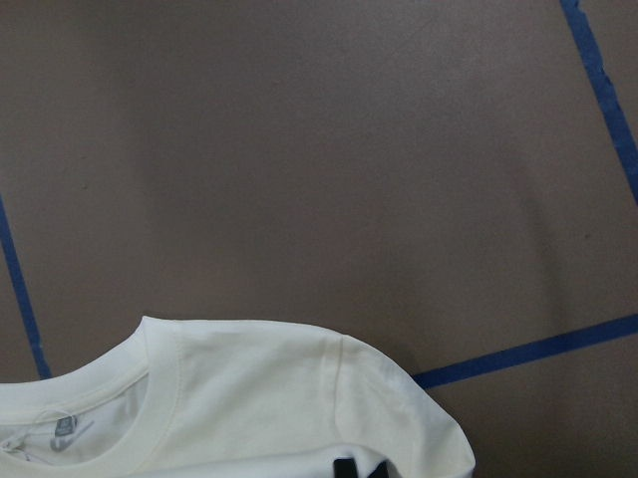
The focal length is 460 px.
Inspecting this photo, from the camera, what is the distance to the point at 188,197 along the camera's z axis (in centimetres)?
30.6

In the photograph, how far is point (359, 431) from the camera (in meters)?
0.275

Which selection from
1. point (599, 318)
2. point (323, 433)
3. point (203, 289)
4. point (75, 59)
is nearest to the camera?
point (599, 318)

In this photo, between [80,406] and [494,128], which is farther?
[80,406]

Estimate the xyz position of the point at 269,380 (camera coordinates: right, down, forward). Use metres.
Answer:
(-0.032, 0.089, 0.287)

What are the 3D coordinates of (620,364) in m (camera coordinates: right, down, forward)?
(0.163, 0.069, 0.250)

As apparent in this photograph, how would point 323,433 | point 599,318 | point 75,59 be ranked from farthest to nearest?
point 75,59
point 323,433
point 599,318

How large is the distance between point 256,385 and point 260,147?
5.95 inches

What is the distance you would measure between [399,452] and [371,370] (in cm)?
4.8

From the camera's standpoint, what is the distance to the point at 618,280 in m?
0.251

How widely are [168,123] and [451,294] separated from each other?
213 mm

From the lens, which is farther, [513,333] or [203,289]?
[203,289]

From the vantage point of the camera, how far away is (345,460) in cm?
21.3

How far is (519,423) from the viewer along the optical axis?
0.853 ft

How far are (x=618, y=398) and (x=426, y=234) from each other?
0.136 meters

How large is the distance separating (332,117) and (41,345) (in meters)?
0.259

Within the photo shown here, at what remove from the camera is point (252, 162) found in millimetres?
297

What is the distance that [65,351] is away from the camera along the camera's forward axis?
1.058 ft

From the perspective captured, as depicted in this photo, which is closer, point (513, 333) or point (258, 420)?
point (513, 333)

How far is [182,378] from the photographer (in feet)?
0.985

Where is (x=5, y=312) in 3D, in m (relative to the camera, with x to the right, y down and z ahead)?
(-0.229, 0.054, 0.334)

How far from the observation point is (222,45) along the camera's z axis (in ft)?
0.993

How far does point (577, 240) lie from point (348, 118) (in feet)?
0.490
